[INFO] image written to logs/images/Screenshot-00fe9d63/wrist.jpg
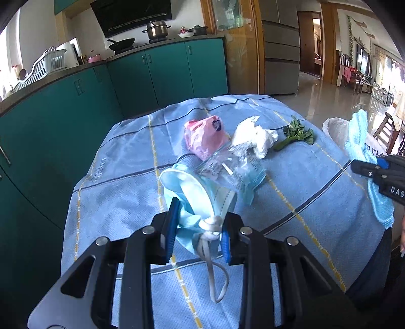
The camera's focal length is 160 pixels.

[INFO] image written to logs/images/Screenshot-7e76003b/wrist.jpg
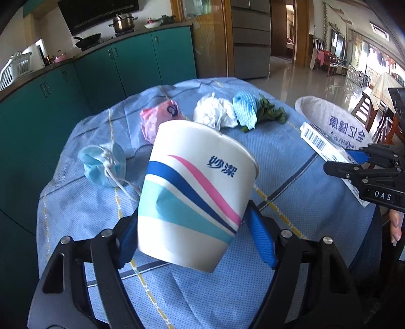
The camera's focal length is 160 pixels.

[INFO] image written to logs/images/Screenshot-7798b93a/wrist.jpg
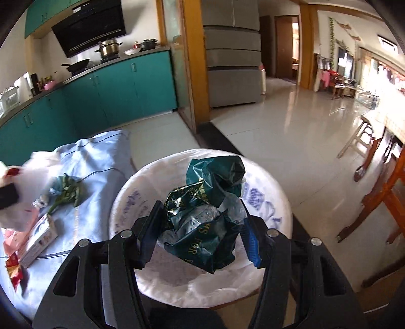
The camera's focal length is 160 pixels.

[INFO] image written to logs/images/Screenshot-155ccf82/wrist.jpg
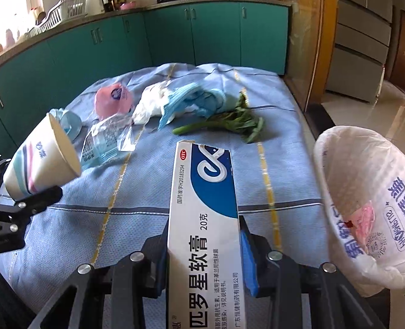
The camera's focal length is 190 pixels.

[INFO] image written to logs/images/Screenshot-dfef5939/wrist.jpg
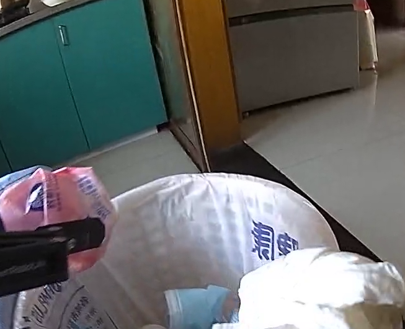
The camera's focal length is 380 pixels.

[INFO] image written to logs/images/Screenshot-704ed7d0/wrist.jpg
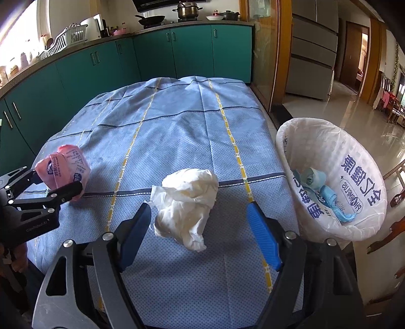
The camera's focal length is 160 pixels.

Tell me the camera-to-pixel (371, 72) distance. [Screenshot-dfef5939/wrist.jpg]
238cm

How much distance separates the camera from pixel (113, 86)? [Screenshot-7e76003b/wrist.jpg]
133cm

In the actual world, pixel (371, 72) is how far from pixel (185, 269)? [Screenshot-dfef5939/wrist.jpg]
237cm

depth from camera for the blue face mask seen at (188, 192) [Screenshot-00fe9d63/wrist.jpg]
11cm

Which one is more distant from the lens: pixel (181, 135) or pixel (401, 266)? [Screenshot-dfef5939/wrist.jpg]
Pixel (181, 135)

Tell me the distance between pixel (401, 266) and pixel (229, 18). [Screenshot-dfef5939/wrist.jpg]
134cm

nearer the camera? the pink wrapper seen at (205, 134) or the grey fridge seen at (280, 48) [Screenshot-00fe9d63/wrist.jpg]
The pink wrapper

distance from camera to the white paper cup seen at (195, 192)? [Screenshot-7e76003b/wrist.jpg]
8cm

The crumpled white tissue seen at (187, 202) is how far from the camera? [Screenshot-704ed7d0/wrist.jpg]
11cm

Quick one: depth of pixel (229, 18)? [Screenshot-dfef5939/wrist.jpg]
170cm

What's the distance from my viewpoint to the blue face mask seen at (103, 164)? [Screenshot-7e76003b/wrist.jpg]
17cm

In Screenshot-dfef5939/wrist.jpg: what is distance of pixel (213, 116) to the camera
149cm

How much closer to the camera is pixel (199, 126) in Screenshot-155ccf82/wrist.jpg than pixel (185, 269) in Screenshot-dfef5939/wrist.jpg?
21cm

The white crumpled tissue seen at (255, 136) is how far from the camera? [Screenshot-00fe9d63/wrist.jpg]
23cm

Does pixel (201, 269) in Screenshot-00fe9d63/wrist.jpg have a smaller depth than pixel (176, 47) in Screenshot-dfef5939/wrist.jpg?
Yes

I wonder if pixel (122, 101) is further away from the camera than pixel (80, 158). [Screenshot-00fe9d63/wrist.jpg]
Yes

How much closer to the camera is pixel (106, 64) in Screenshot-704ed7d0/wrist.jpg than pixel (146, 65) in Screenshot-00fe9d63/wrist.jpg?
46cm

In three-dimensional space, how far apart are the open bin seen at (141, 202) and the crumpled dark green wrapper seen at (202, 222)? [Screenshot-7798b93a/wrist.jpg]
24cm

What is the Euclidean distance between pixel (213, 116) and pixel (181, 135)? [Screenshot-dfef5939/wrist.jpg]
31cm

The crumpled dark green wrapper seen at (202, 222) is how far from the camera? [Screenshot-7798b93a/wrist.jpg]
8cm

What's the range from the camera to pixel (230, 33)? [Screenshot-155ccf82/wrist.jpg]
132cm

